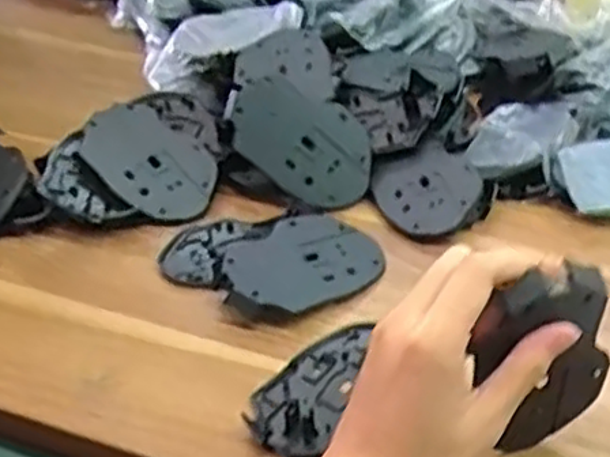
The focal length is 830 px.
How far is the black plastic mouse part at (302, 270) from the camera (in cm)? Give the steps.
Edges: (229, 291), (374, 239)
Real span ≈ 10.1 cm
Apparent span = √((374 - 229)² + (291 - 239)²) = 154 px
Distance from the camera = focal length × real span / apparent span = 830 × 10.1 / 154 = 54.4 cm
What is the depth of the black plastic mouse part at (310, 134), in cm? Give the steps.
Edges: (232, 110), (370, 177)
Real span ≈ 11.3 cm
Apparent span = √((370 - 232)² + (177 - 110)²) = 153 px
Distance from the camera = focal length × real span / apparent span = 830 × 11.3 / 153 = 61.3 cm
